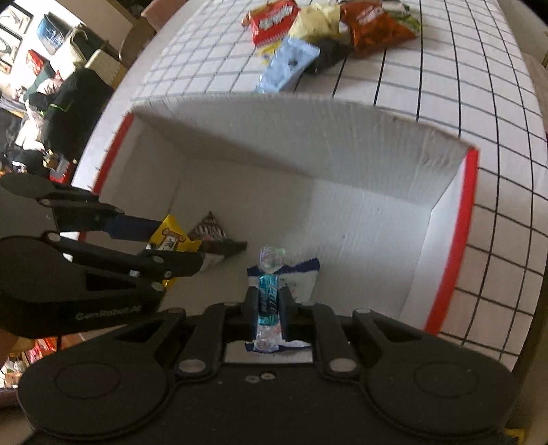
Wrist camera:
Which is the more distant of the spot at (341, 271) and the blue wrapped candy located at (268, 301)?
Options: the blue wrapped candy located at (268, 301) | the spot at (341, 271)
the spot at (341, 271)
Is the spot at (416, 230) less than 100 millimetres from the camera?
Options: Yes | No
No
Estimate how far from the lens the cream bag located at (316, 22) is.
Options: 449 millimetres | 111 millimetres | 901 millimetres | 224 millimetres
224 millimetres
How far into the scene is the yellow packet located at (170, 236), counting from the camera?
Options: 179 millimetres | 100 millimetres
179 millimetres
the spot at (467, 222) or the orange-brown bag located at (373, 29) nearer to camera
Options: the spot at (467, 222) | the orange-brown bag located at (373, 29)
the spot at (467, 222)
Which is farther out, the spot at (211, 234) or the spot at (81, 143)?
Options: the spot at (81, 143) | the spot at (211, 234)
the spot at (81, 143)
